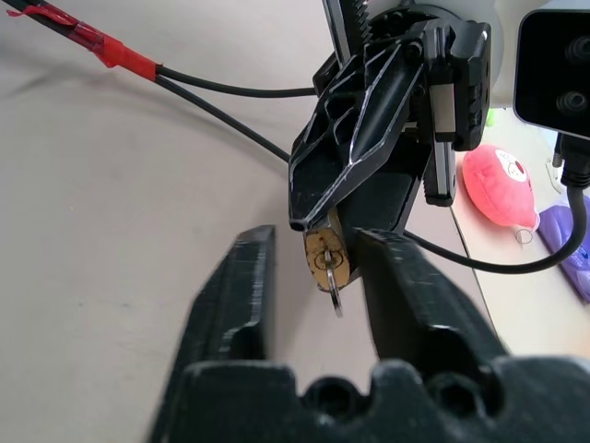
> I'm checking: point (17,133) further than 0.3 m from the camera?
nope
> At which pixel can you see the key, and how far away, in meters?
(335,293), 0.11 m
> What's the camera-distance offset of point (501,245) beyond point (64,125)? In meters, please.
around 0.20 m
